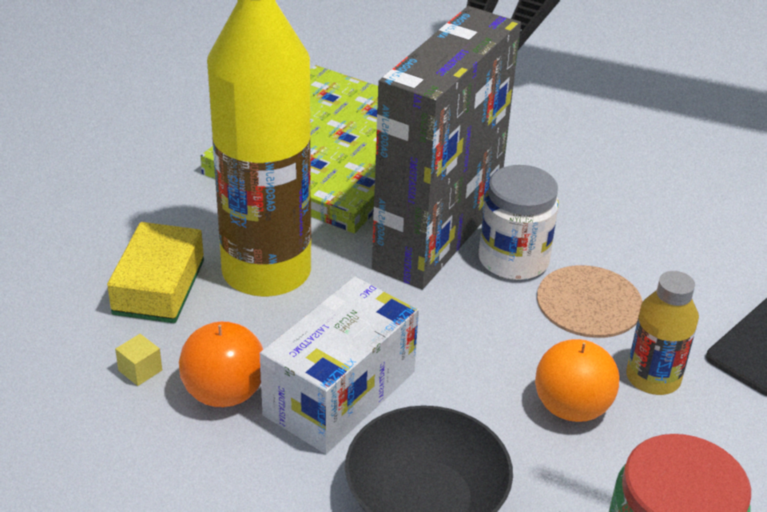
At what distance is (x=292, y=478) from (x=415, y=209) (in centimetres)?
27.9

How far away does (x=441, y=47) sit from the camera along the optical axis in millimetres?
1076

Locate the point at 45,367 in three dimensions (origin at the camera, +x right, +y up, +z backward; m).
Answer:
(-0.299, -0.099, -1.045)

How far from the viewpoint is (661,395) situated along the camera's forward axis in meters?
1.04

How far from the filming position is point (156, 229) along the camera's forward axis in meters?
1.14

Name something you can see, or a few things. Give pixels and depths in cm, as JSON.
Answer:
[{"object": "sponge", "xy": [156, 272], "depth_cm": 109.0}, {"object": "coaster", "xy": [589, 301], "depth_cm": 113.2}]

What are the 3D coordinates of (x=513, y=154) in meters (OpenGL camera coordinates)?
(0.146, 0.114, -1.328)

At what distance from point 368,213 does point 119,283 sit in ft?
0.91

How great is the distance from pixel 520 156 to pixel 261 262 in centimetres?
36.9

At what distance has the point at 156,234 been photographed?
1.13 metres

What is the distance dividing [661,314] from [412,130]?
266 millimetres

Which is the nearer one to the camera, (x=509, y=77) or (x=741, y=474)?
(x=741, y=474)

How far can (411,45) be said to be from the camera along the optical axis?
1514 mm

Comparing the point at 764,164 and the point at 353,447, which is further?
the point at 764,164

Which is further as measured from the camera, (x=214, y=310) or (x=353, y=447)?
(x=214, y=310)

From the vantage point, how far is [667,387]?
1039 mm

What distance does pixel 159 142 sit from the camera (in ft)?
4.34

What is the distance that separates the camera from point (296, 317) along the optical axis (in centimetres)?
110.7
